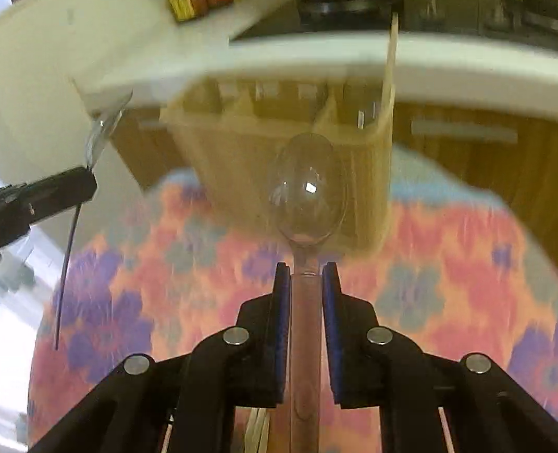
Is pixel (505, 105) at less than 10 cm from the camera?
No.
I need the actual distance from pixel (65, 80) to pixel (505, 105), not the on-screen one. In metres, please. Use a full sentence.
Pixel (65, 80) and pixel (505, 105) are 0.748 m apart.
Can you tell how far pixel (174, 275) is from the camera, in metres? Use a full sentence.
The distance between the lens and pixel (174, 275) is 0.325 m.
